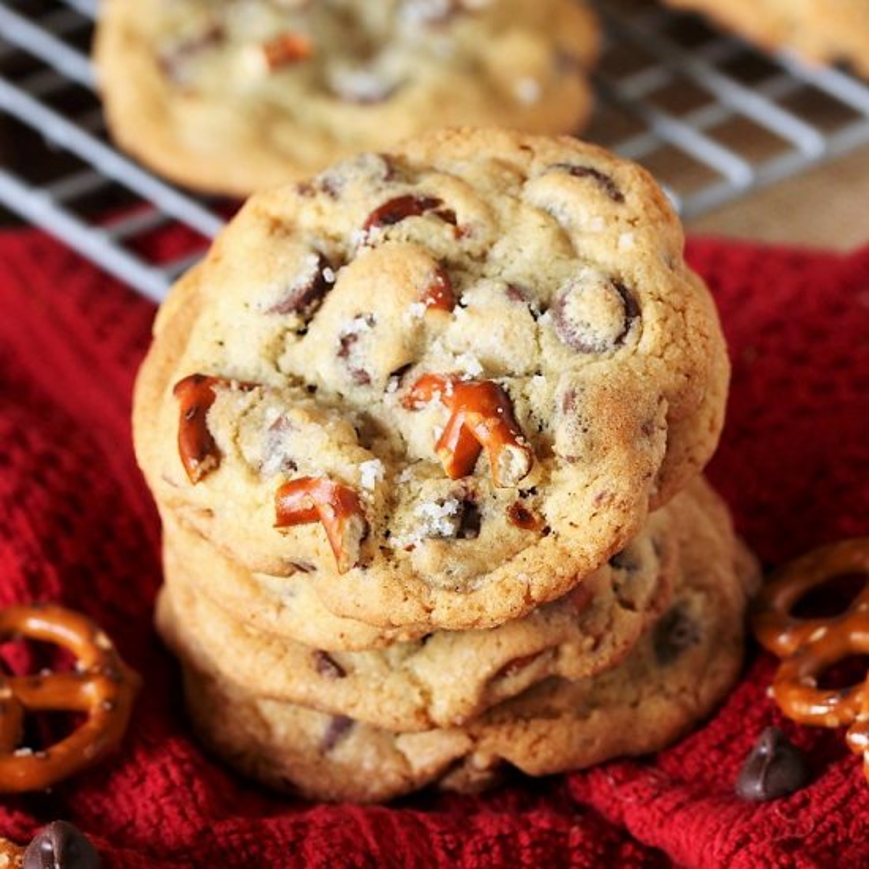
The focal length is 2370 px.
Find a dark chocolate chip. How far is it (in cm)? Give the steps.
Location: (594, 313)
Opposite edges: (555, 326), (635, 300)
Apparent size = sqrt((635 - 555)^2 + (326 - 300)^2) = 84 px
True size ≈ 1.1 cm
Distance = focal length * true size / apparent size = 2370 * 1.1 / 84 = 31.0 cm
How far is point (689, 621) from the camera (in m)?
0.344
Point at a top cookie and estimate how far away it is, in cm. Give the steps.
Location: (438, 376)
Opposite edges: (139, 457), (713, 305)
Apparent size = sqrt((713 - 139)^2 + (457 - 305)^2) = 594 px
True size ≈ 7.7 cm
Distance = focal length * true size / apparent size = 2370 * 7.7 / 594 = 30.7 cm
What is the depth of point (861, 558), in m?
0.348
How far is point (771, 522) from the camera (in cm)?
37.3
